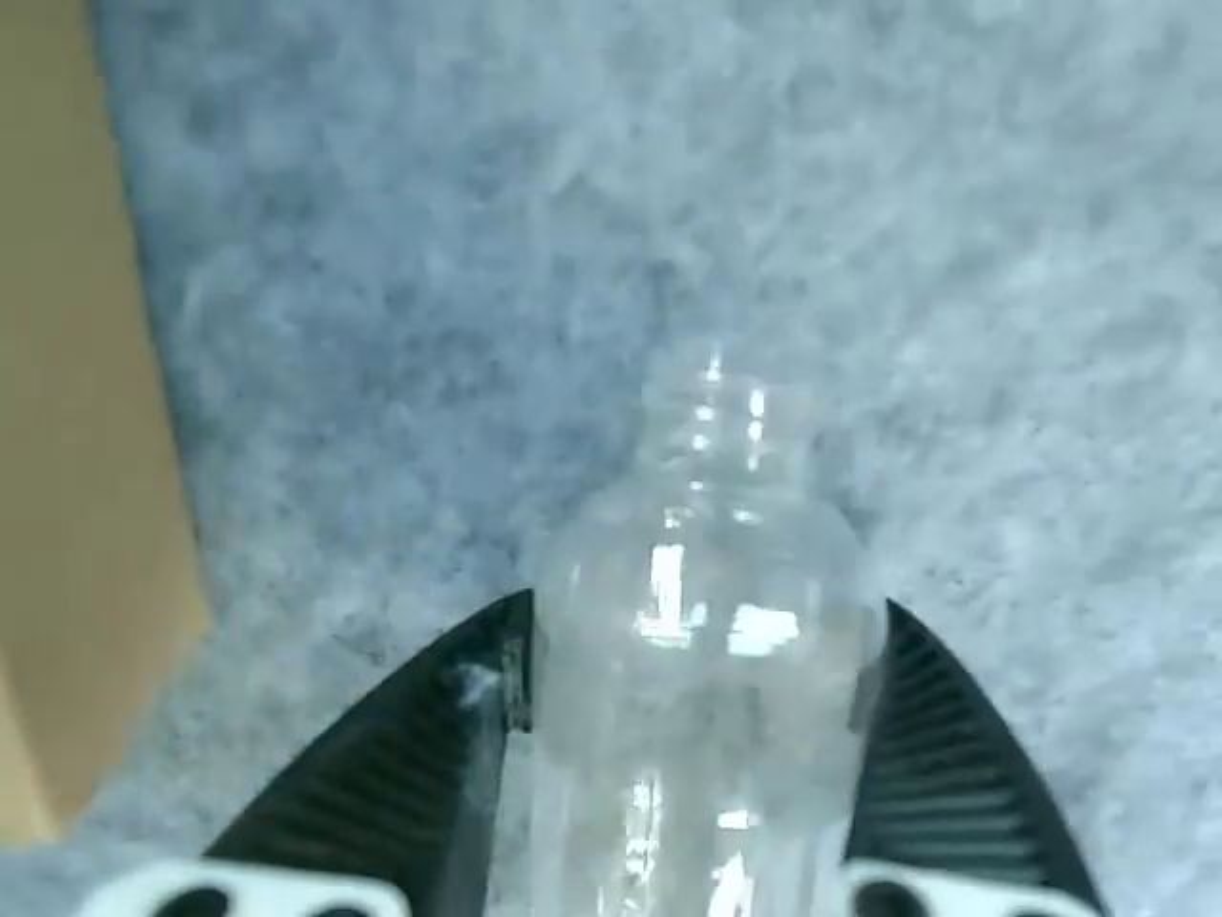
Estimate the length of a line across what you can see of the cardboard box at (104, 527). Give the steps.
Actual span ≈ 7.7 cm
Edge pixels: (104, 102), (104, 774)
Span in the image = 774 - 102 = 672 px
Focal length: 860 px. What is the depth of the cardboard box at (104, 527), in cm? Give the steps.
Depth = focal length * actual span / span in the image = 860 * 7.7 / 672 = 9.9 cm
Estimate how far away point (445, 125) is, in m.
0.10
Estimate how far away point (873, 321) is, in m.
0.11
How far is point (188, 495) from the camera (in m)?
0.12
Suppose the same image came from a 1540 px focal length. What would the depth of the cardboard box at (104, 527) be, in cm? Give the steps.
Depth = focal length * actual span / span in the image = 1540 * 7.7 / 672 = 17.6 cm
